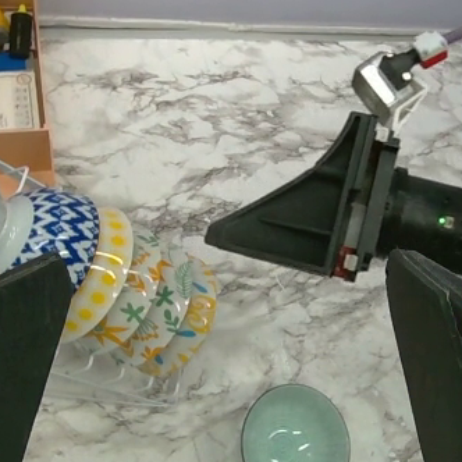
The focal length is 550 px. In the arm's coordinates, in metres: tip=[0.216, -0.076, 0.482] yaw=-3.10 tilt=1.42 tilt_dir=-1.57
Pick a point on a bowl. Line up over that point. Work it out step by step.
Bowl: pixel (46, 220)
Spot straight below the gripper: (120, 448)
Offset right in the image ≈ -0.080 m
Offset up in the image ≈ 0.126 m
Image right, in the arm's axes = (cos(yaw), sin(yaw)) = (cos(-3.10), sin(-3.10)) = (-0.999, -0.042)
Image up, in the arm's axes = (-sin(yaw), cos(yaw)) = (0.042, -0.999)
Move = offset right * image right + offset up * image up = -0.080 * (-0.999, -0.042) + 0.126 * (0.042, -0.999) = (0.085, -0.123) m
New position = tip + move = (0.216, -0.076) + (0.085, -0.123) = (0.301, -0.199) m
Distance to move = sqrt(0.085^2 + (-0.123)^2) = 0.150 m
Lined up to begin with (within 0.02 m)? 0.150 >= 0.02, so no
